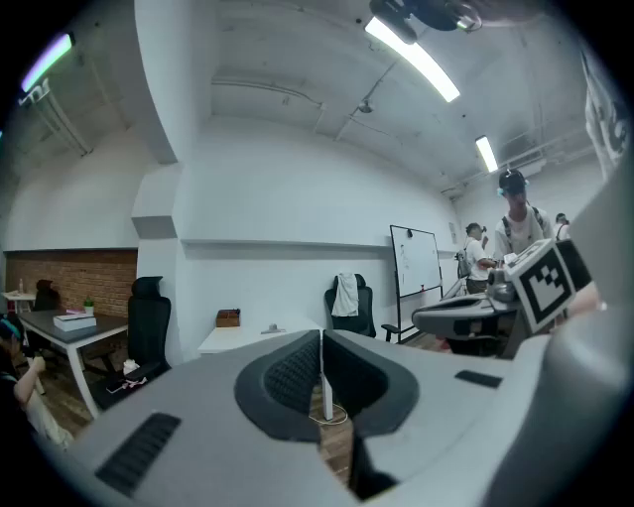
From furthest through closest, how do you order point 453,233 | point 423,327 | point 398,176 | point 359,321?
point 453,233 → point 398,176 → point 359,321 → point 423,327

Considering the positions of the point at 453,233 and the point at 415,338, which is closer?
the point at 415,338

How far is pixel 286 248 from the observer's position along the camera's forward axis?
4.965 feet

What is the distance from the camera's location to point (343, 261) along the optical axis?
5.766ft

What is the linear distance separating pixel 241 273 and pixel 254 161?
1174mm

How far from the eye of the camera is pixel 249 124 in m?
1.43

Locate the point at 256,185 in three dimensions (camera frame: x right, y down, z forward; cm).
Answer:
(-59.9, -67.9, 134.9)

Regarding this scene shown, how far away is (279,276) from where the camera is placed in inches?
56.74

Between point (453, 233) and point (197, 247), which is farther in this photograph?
point (453, 233)

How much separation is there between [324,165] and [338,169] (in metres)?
0.20

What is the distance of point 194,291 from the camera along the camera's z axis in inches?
43.65

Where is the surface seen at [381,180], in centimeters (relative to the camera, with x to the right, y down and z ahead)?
(102.7, -117.5, 213.9)

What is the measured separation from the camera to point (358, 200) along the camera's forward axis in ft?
6.00

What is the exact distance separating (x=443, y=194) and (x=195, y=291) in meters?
5.56

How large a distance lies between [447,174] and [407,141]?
171.7 cm

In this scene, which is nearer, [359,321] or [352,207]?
[359,321]

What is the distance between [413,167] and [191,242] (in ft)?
12.59

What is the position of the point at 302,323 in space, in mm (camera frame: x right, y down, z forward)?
(-126, 595, 1189)

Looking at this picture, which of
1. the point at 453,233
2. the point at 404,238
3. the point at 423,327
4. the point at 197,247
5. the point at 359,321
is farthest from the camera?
the point at 453,233

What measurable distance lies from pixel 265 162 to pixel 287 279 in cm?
127.5

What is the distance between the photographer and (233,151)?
130.8 centimetres

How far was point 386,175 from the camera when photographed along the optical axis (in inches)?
87.79

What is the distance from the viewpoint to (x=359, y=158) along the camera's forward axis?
2042 mm
